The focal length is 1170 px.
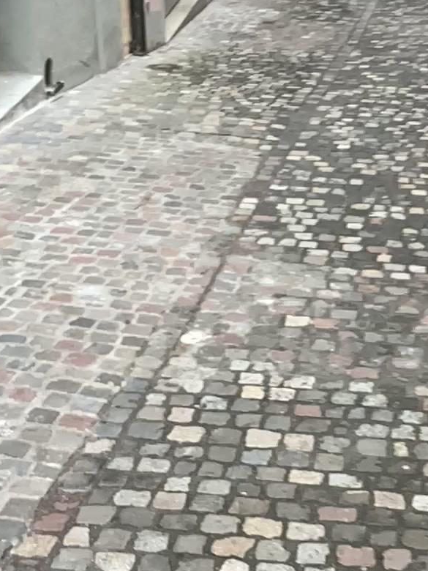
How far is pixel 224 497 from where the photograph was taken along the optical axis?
3.07 metres

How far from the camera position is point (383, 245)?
4841mm

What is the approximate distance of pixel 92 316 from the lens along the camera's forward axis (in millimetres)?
4145

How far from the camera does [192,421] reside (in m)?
3.47

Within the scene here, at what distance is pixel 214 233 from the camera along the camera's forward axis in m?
4.89

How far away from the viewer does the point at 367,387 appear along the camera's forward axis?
368cm

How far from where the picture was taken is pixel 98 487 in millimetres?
3121

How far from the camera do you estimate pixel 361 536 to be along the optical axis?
9.47ft
